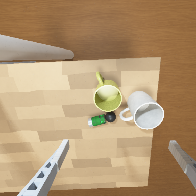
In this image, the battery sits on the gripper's left.
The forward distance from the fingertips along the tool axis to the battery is 9.8 inches.
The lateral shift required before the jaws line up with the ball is 0.3 inches left.
